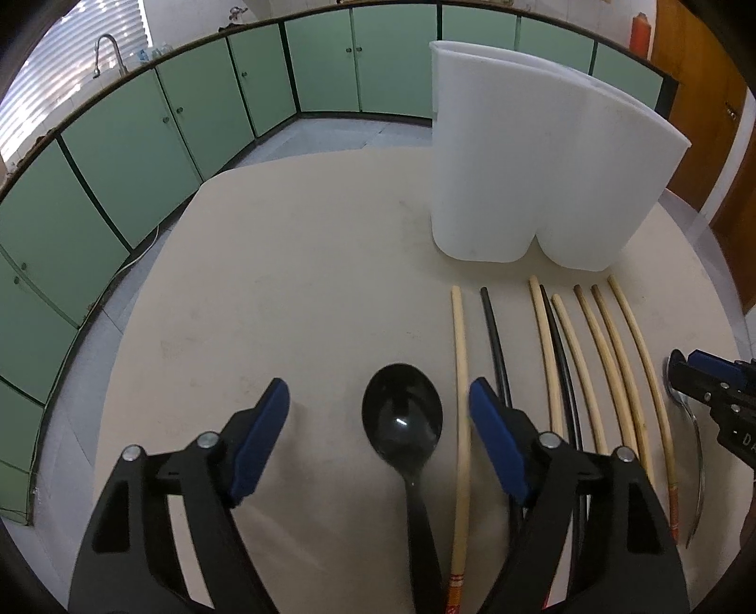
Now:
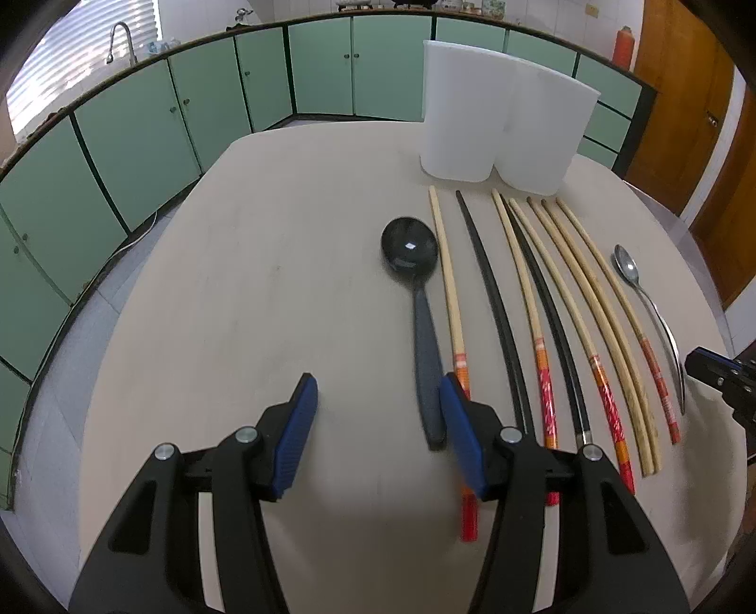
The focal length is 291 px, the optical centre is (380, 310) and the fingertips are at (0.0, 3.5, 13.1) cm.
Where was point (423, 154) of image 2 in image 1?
[436, 215]
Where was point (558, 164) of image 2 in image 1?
[620, 237]
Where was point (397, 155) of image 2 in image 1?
[400, 206]
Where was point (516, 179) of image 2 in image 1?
[562, 255]
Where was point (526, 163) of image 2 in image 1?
[578, 237]
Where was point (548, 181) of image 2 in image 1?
[603, 256]
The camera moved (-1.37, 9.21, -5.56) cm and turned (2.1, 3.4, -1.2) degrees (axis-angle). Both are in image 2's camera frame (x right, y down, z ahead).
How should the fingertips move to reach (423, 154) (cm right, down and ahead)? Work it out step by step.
In image 1: (436, 215)
Lens distortion: too large to triangulate
Depth by eye ≈ 22.9 cm
Right of the camera ≈ 3.8 cm
Down from the camera ≈ -13.7 cm
From the fingertips = (right, down, depth) − fingertips = (3.8, -13.7, 22.9) − (0.0, 3.5, 13.1) = (3.8, -17.2, 9.8) cm
Would the fingertips close on that exact spot? no
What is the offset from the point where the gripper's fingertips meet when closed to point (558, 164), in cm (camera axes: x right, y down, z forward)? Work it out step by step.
In image 1: (620, 237)
Lens distortion: too large to triangulate
Depth by eye ≈ 20.0 cm
Right of the camera ≈ 16.0 cm
Down from the camera ≈ -13.1 cm
From the fingertips = (right, down, depth) − fingertips = (16.0, -13.1, 20.0) − (0.0, 3.5, 13.1) = (16.0, -16.6, 6.9) cm
Would the fingertips close on that exact spot? no
